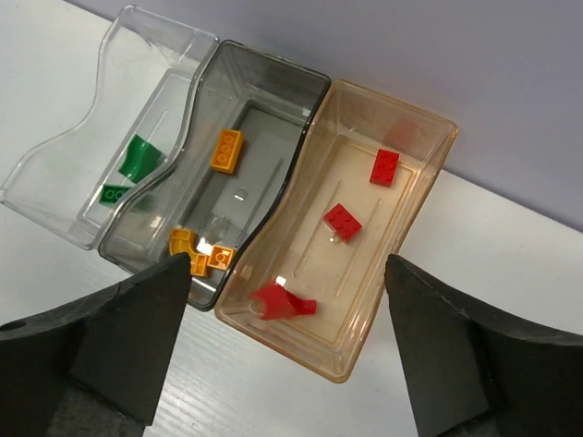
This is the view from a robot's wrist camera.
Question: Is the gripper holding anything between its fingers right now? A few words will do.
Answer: No, it's holding nothing.

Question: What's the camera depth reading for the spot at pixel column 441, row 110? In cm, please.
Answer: 21 centimetres.

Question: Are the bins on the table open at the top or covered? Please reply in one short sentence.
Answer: The bins are open at the top.

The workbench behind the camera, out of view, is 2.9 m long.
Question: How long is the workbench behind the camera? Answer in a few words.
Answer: 2.9 m

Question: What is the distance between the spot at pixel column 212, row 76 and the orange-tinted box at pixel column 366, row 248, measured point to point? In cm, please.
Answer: 16 centimetres.

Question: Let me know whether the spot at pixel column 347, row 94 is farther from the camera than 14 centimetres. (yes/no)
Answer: Yes.

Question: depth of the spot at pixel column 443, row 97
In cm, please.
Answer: 20 centimetres.

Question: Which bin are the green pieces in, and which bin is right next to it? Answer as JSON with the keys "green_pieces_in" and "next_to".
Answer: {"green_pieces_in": "colourless clear bin", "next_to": "grey-tinted bin"}

